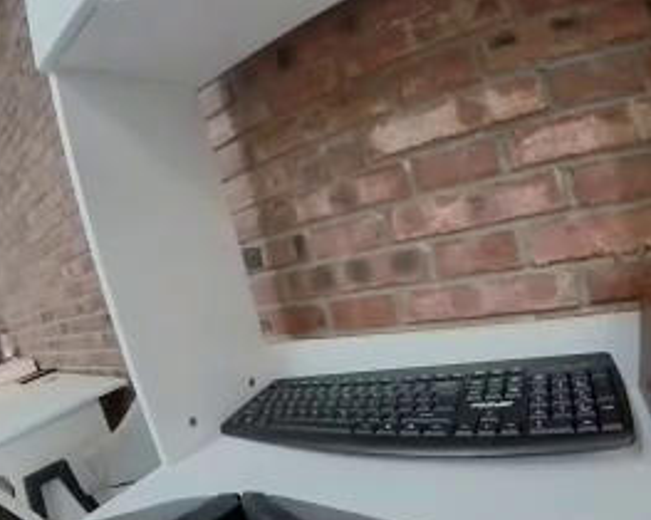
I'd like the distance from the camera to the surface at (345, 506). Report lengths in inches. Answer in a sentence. In this image, the depth of the surface at (345, 506) is roughly 11.2 inches.
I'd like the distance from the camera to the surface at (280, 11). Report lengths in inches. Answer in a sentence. In this image, the depth of the surface at (280, 11) is roughly 16.9 inches.
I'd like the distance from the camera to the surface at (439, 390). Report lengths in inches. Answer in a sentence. In this image, the depth of the surface at (439, 390) is roughly 15.3 inches.
